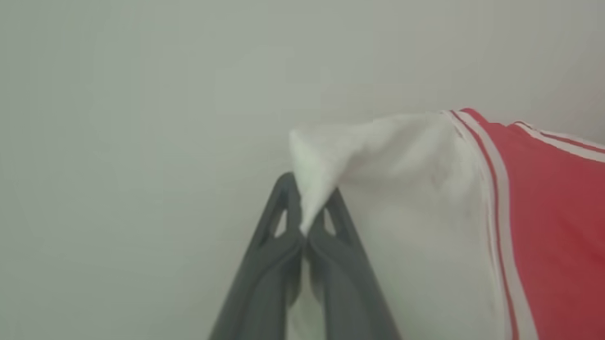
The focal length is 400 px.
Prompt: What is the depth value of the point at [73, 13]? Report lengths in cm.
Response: 21.8 centimetres or so.

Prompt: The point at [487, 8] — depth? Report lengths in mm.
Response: The depth is 242 millimetres.

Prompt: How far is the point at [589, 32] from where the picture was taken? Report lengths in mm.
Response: About 261 millimetres from the camera.

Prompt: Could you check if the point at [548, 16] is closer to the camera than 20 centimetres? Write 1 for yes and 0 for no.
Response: 0

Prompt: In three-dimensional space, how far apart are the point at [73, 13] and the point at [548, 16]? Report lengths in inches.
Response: The distance is about 11.3 inches.

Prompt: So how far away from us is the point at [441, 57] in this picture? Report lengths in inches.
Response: Roughly 9.9 inches from the viewpoint.

